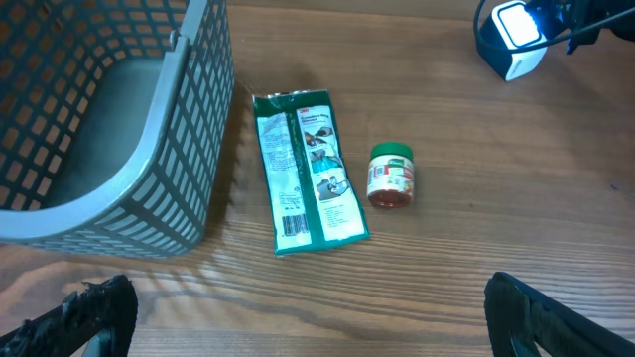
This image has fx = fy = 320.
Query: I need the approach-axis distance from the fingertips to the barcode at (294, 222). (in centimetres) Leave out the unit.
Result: 32.5
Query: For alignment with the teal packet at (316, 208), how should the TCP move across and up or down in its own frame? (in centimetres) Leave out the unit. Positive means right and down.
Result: (-0.4, 18.0)
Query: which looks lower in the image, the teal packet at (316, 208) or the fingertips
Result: the fingertips
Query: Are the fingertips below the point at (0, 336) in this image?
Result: no
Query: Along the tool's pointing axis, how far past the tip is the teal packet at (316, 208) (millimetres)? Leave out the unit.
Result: 344
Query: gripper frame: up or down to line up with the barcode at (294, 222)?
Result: down
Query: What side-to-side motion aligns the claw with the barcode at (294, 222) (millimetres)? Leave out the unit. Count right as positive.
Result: -35
